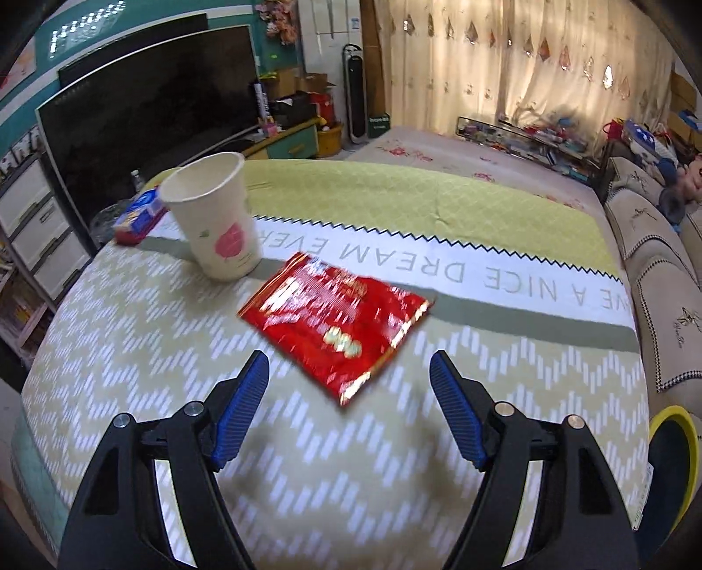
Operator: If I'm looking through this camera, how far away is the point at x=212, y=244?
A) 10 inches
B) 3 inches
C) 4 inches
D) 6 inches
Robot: D
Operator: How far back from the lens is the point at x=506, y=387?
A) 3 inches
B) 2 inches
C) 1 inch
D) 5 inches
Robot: D
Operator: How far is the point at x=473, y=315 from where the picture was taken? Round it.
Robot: 6 inches.
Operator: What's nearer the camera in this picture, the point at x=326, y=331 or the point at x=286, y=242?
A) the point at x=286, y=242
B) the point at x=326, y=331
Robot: B
